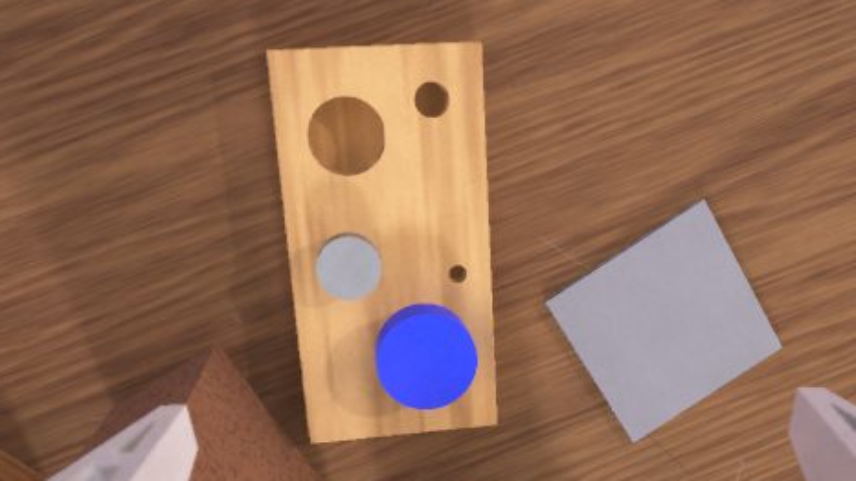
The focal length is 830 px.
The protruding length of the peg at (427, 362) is 12 mm.
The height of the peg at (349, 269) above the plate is 8 mm.
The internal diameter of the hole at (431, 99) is 10 mm.
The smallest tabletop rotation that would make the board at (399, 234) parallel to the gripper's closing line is 89 degrees.
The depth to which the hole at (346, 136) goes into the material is 12 mm.
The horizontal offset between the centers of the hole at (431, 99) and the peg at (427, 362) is 77 mm.
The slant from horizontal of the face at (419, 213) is 0 degrees.
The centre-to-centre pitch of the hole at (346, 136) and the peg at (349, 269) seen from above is 38 mm.
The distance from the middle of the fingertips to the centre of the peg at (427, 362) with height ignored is 38 mm.
